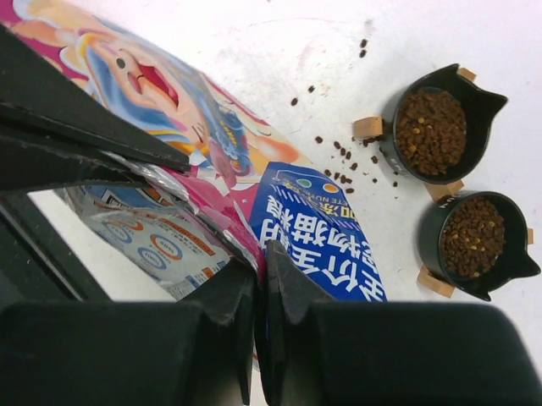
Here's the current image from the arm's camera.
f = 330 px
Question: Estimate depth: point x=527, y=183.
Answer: 46.5 cm.

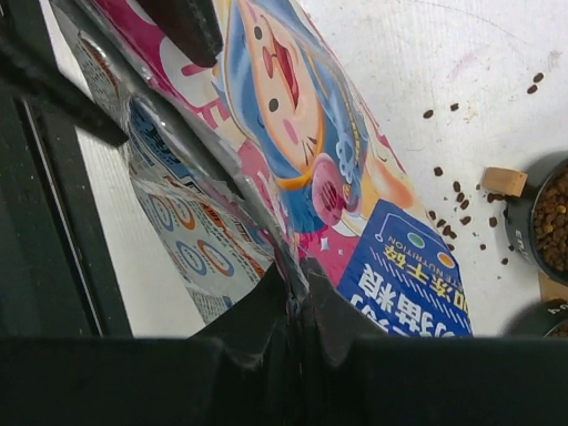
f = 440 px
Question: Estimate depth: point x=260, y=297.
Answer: 10.3 cm.

